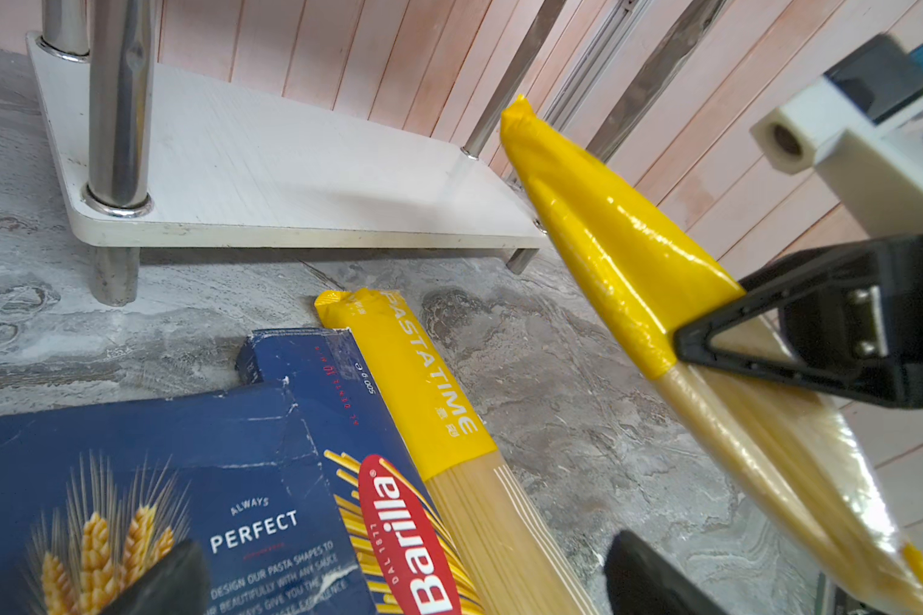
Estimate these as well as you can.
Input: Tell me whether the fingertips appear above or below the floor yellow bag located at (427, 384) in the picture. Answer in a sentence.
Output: In the picture, the fingertips are below the floor yellow bag located at (427, 384).
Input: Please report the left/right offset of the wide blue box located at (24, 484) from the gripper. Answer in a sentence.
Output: The off-center distance of the wide blue box located at (24, 484) from the gripper centerline is 11.0 cm left.
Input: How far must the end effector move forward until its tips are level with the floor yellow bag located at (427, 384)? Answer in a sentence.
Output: The gripper's remaining advance to be level with the floor yellow bag located at (427, 384) is 17.8 cm.
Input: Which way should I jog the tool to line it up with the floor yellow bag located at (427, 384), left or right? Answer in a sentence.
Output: The side of the gripper that the floor yellow bag located at (427, 384) is on is the right.
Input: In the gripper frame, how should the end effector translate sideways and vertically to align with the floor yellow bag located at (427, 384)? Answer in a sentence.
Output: The alignment correction needed for the floor yellow bag located at (427, 384) in the tool frame is 1.8 cm right and 7.7 cm down.
